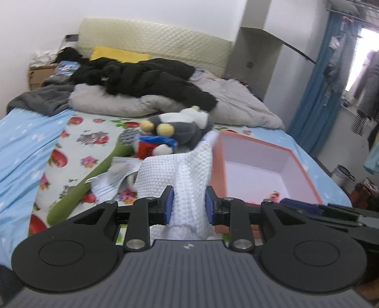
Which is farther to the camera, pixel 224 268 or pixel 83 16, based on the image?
pixel 83 16

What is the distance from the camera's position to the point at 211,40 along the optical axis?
1.874 metres

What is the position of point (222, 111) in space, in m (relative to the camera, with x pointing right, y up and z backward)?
(0.179, 0.228, -0.944)

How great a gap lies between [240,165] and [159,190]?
574mm

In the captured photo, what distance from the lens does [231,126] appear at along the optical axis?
99.9 cm

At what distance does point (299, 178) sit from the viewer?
552 mm

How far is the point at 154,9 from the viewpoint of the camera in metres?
1.549

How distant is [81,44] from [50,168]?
6.045ft

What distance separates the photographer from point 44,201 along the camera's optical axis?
314 mm

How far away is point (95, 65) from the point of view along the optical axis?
3.054 feet

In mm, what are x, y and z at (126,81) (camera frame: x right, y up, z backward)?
(-304, 352, -798)

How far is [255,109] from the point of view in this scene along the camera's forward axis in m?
1.214

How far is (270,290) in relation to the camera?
0.121 feet

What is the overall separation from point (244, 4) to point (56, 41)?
2.339 metres

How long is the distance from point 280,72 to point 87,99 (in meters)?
2.130

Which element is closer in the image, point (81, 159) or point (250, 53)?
point (81, 159)

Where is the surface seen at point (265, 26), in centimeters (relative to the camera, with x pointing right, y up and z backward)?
(81.3, 134.9, -146.3)

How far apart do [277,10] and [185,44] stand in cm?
116.4

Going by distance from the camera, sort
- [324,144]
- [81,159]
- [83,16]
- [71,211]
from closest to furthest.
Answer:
[71,211], [81,159], [83,16], [324,144]

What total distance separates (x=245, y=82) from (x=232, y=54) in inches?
16.46

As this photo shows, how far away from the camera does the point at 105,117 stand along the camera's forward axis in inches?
29.22

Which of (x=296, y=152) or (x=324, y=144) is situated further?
(x=324, y=144)

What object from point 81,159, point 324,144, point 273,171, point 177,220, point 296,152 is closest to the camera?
point 177,220
